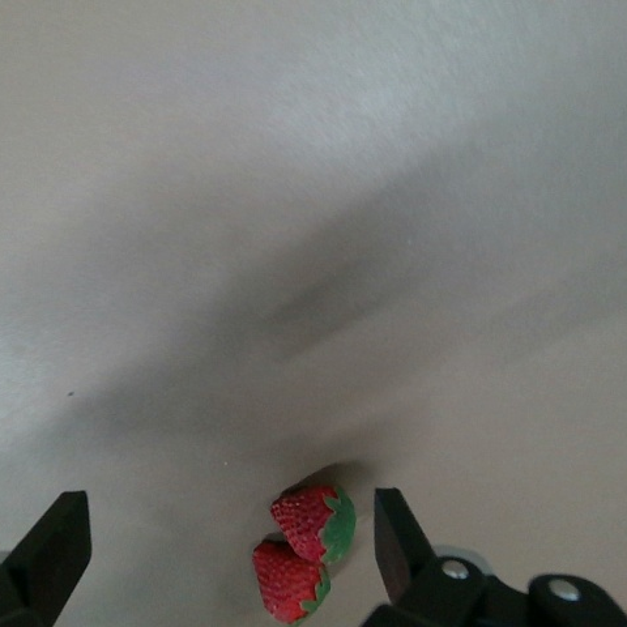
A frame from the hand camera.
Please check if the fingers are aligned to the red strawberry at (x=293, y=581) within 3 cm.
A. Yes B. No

B.

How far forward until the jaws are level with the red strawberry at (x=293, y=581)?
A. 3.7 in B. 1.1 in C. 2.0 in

C.

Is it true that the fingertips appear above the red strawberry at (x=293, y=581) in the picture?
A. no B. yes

B.

